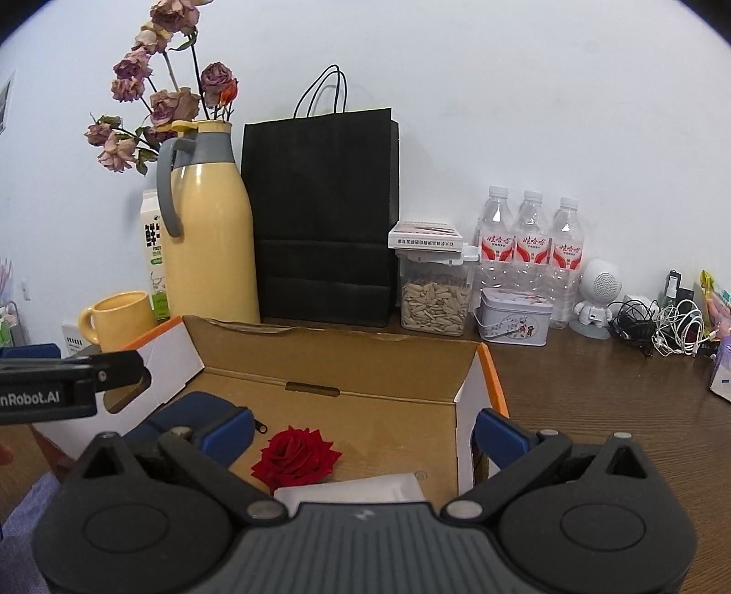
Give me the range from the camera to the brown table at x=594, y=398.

331mm

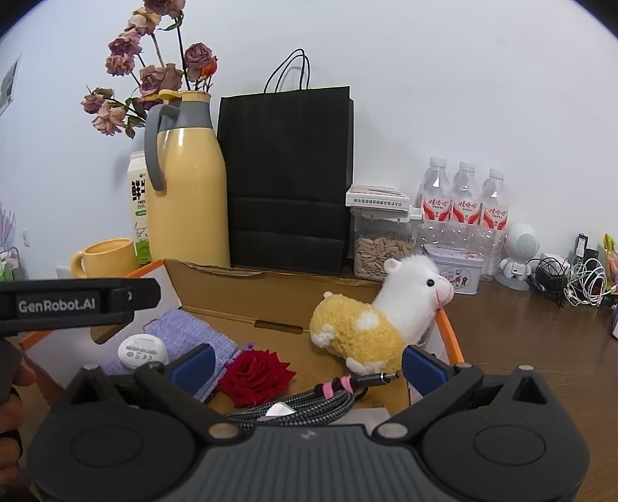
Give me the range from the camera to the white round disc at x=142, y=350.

190mm

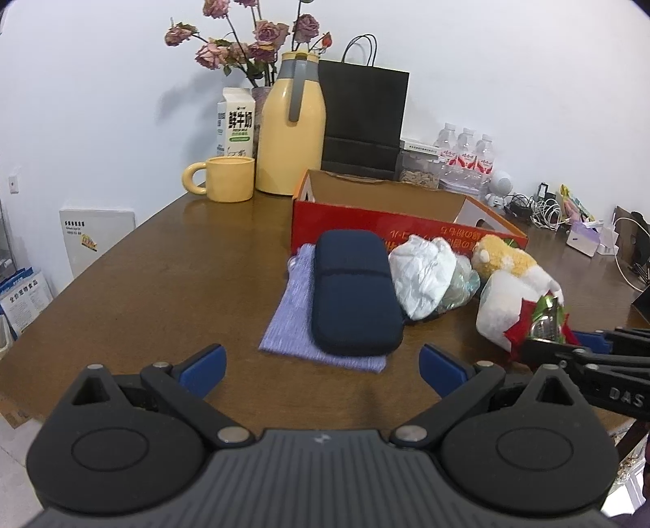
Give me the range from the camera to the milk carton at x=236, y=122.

618mm

